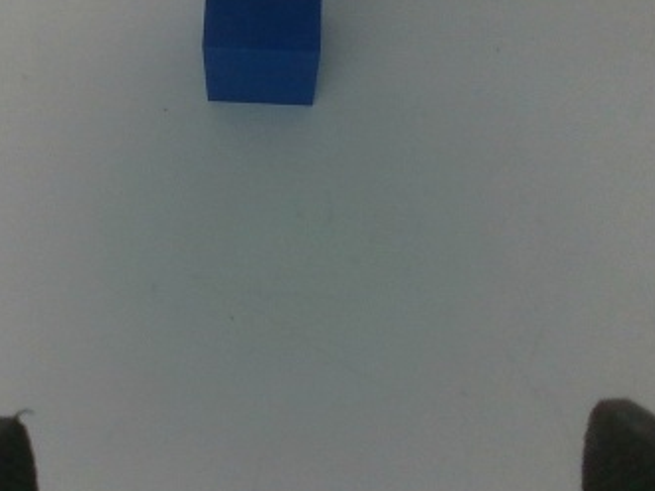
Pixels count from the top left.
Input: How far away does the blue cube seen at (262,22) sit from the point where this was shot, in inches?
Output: Around 14.6 in
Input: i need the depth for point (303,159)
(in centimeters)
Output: Around 40.8 cm
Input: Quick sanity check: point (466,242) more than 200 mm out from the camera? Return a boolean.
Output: True
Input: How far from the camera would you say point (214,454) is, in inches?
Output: Around 14.5 in
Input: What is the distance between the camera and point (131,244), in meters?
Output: Around 0.386 m
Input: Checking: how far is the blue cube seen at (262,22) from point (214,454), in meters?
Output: Around 0.180 m
